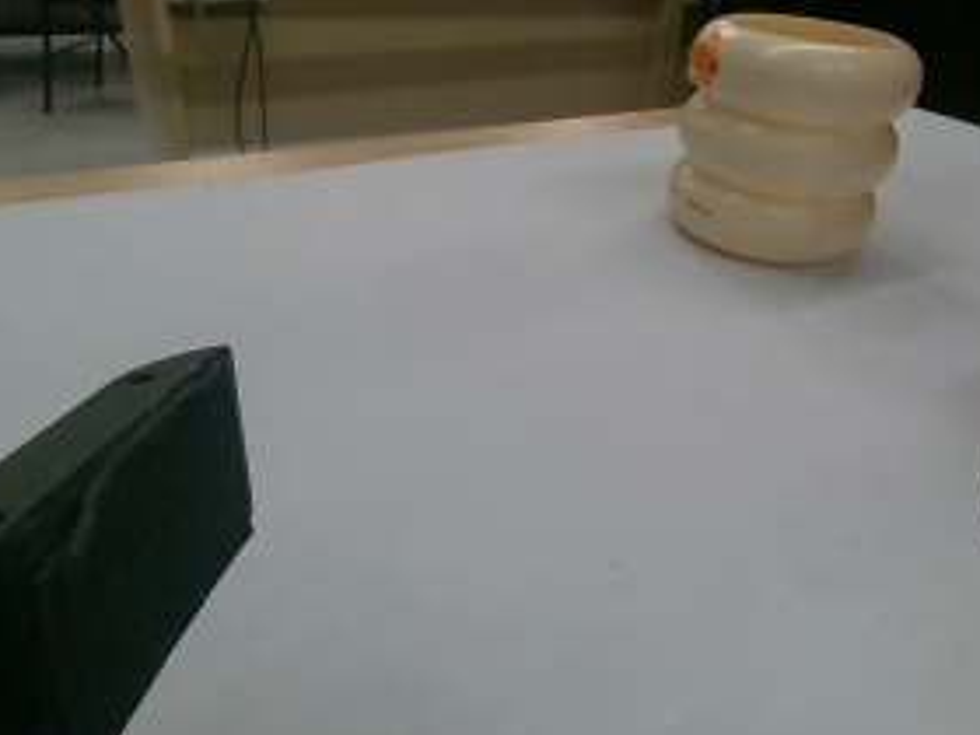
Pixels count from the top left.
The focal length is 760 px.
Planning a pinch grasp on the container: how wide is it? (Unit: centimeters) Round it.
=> Probably around 10 cm.
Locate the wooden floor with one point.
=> I can't find the wooden floor in this picture.
